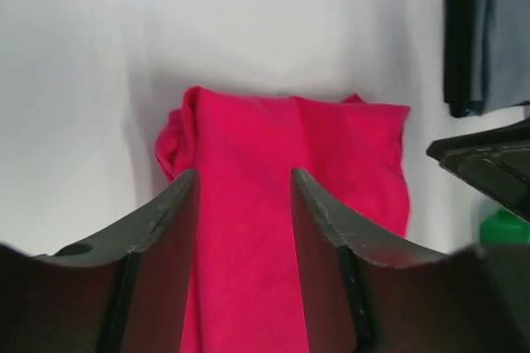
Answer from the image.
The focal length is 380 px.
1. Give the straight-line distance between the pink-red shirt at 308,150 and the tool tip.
0.141 m in a straight line.
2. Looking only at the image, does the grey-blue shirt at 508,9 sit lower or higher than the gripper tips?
In the image, the grey-blue shirt at 508,9 appears higher than the gripper tips.
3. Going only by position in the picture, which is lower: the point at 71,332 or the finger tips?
The point at 71,332 is lower in the picture.
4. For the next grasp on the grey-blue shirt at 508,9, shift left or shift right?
My answer: right.
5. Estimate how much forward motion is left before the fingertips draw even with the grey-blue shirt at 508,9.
The grey-blue shirt at 508,9 is 0.302 m ahead.
